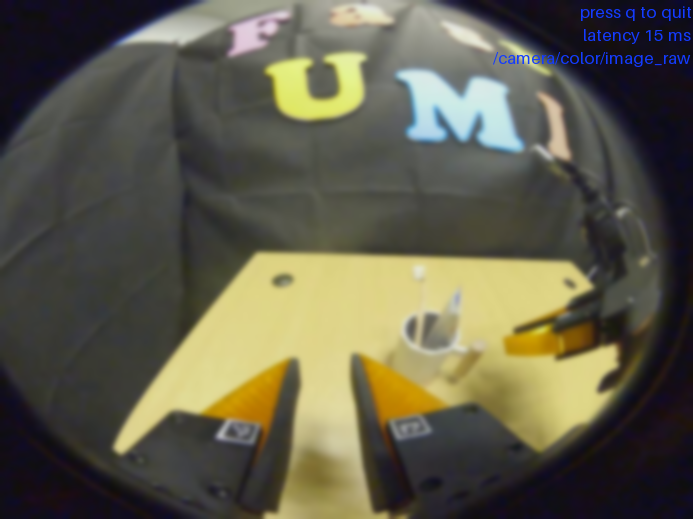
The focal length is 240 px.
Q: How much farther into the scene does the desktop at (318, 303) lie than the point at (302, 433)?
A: Behind the point at (302, 433), at a greater camera distance, sits the desktop at (318, 303), by 29.1 centimetres.
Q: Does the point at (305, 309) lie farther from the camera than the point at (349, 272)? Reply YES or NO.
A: NO
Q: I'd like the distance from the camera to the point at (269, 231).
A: The distance from the camera to the point at (269, 231) is 79.4 centimetres.
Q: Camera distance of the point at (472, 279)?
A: From the lens, the point at (472, 279) is about 61.9 centimetres away.
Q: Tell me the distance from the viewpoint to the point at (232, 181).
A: The point at (232, 181) sits 71.8 centimetres from the camera.
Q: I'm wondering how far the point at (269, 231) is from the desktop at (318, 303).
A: The direct distance between the desktop at (318, 303) and the point at (269, 231) works out to 40.3 centimetres.
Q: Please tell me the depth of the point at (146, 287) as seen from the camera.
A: The estimated depth of the point at (146, 287) from the camera is 61.8 centimetres.
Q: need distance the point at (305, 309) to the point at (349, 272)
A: From the point at (305, 309) to the point at (349, 272) it is 19.6 centimetres.
